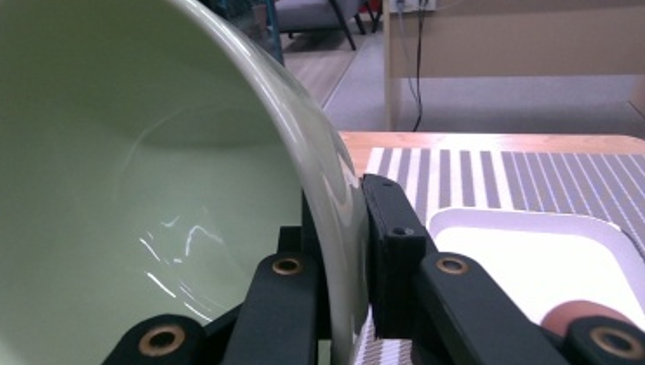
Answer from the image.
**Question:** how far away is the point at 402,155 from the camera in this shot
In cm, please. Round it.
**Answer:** 46

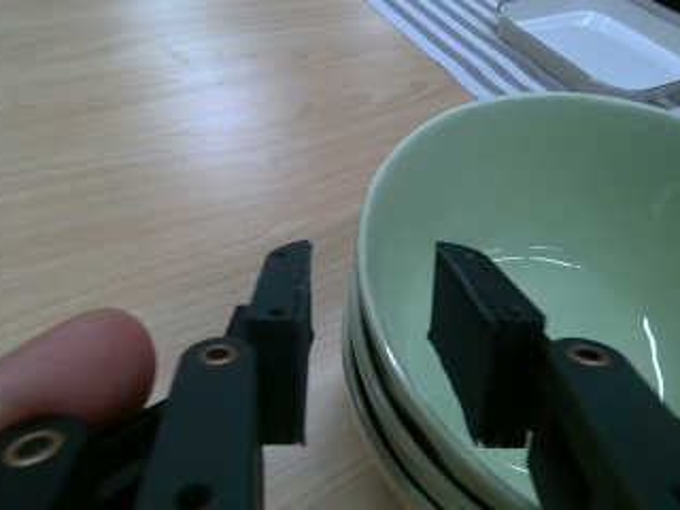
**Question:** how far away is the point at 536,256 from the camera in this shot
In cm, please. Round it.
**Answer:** 16

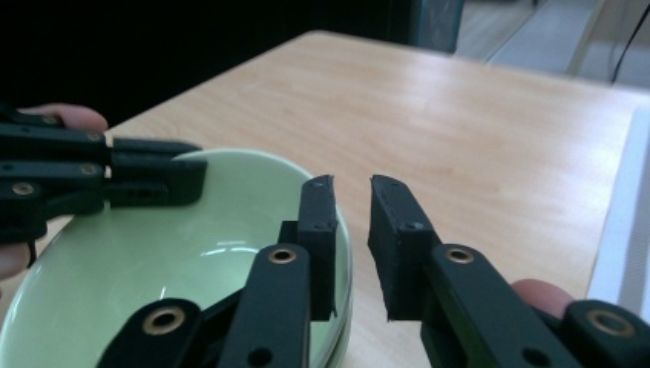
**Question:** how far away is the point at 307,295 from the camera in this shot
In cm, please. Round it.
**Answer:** 6

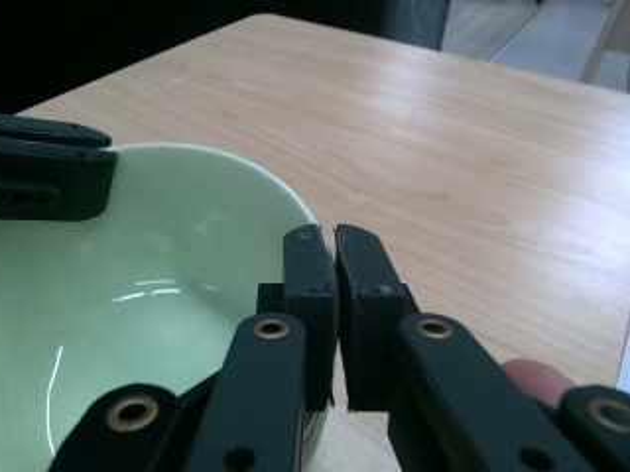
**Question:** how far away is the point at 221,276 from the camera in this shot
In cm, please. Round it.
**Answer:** 16

